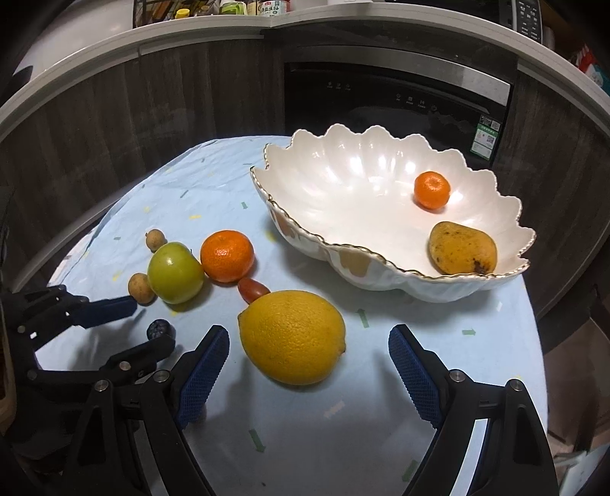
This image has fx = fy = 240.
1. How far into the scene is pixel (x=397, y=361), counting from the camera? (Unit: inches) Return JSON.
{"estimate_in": 4.0}
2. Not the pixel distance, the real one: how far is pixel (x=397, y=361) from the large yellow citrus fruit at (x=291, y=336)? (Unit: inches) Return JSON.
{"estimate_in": 2.1}
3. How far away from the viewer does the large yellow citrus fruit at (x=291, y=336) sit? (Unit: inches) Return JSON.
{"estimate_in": 4.3}
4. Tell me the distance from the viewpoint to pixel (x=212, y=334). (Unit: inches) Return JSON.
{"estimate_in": 4.0}
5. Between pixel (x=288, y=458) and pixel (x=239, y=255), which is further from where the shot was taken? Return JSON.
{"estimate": "pixel (x=239, y=255)"}
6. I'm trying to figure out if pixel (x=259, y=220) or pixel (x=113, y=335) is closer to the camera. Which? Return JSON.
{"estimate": "pixel (x=113, y=335)"}
